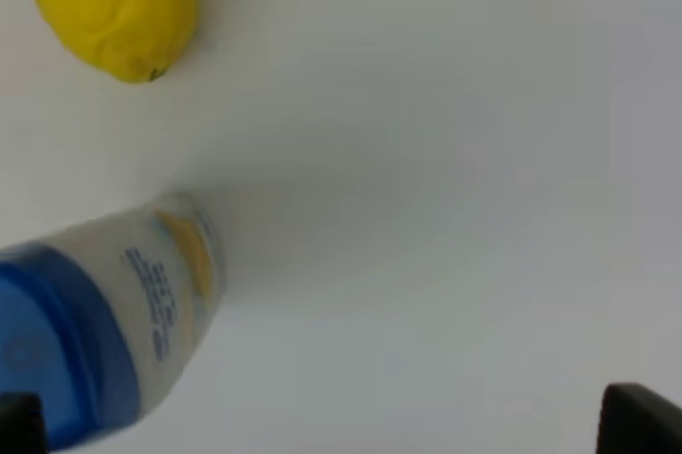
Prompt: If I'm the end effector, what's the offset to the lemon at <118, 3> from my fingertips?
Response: left by 0.07 m, up by 0.05 m, forward by 0.18 m

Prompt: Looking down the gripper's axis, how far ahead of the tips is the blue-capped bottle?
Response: 0.05 m

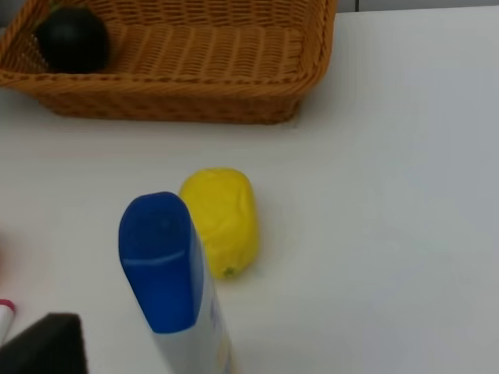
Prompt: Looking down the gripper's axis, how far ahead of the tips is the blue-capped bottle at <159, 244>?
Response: 0.12 m

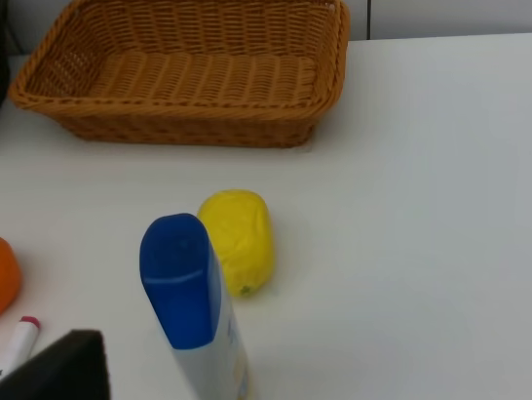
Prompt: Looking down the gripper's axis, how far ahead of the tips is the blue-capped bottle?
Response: 0.12 m

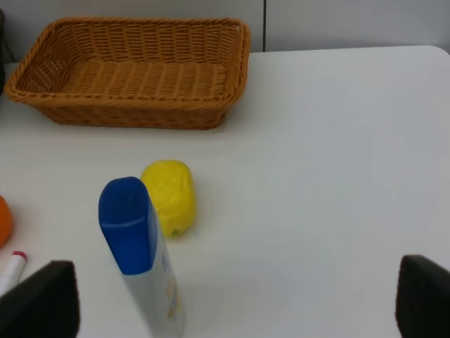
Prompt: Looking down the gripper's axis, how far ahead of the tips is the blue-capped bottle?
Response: 0.12 m

